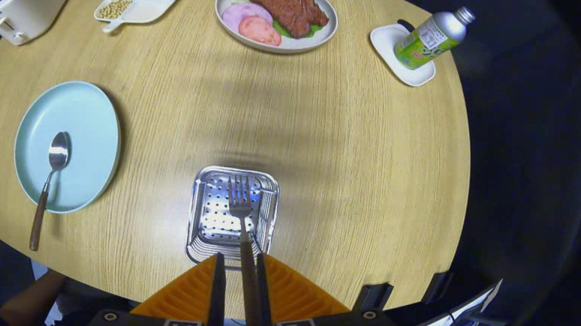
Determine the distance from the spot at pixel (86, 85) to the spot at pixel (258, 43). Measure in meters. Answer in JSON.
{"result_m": 0.257}

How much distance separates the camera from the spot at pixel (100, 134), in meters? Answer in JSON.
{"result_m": 0.257}

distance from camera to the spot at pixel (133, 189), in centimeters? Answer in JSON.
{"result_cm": 26.9}

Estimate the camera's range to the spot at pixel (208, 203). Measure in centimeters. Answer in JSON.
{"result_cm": 27.7}

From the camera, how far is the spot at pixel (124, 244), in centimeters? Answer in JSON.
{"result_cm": 25.7}

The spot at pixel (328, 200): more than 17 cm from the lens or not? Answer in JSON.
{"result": true}

